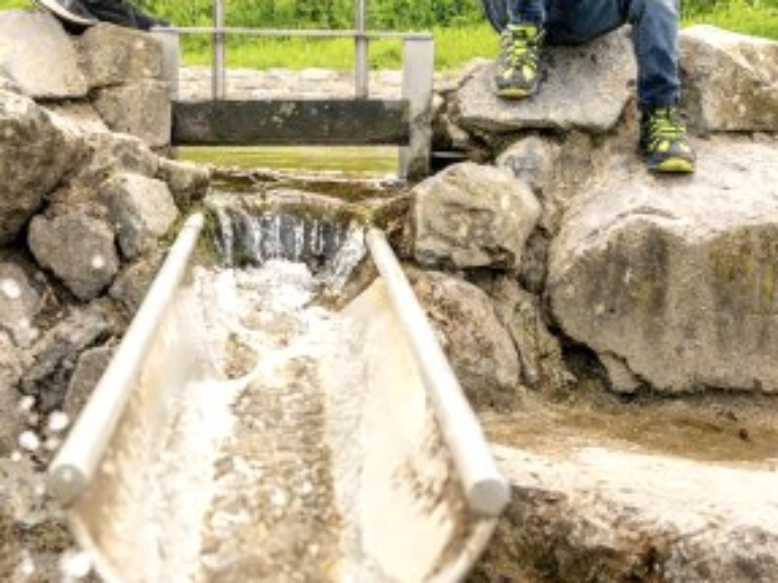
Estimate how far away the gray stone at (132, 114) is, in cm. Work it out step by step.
Edges: (92, 106), (172, 106)
Actual size ≈ 32.2 cm
Size in the image = 172 - 92 = 80 px
Focal length ≈ 1180 px
Depth = focal length * actual size / size in the image = 1180 * 32.2 / 80 = 474.9 cm
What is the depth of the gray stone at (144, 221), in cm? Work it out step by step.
Edges: (119, 171), (148, 253)
Actual size ≈ 29.9 cm
Size in the image = sqrt((148 - 119)^2 + (253 - 171)^2) = 87 px
Depth = focal length * actual size / size in the image = 1180 * 29.9 / 87 = 405.5 cm
